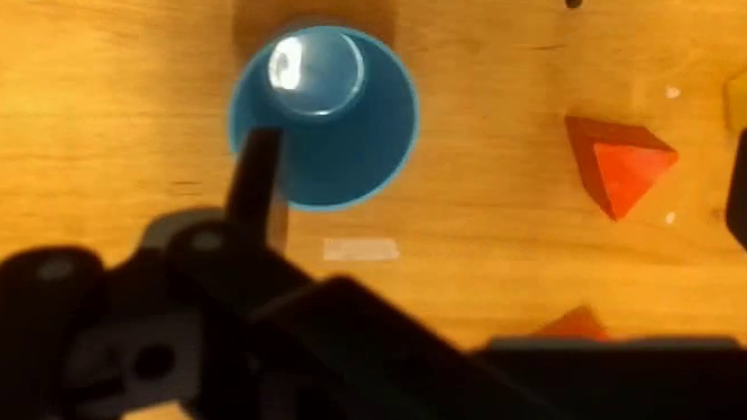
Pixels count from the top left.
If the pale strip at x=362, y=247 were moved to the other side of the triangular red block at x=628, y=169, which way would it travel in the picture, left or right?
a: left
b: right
b
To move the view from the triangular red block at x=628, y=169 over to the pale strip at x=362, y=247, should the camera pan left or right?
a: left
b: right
a
